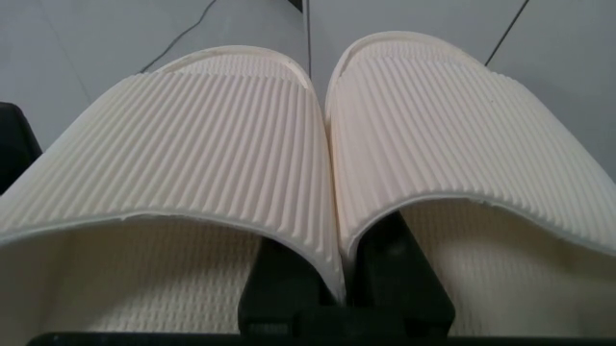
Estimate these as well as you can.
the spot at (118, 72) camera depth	93.0 centimetres
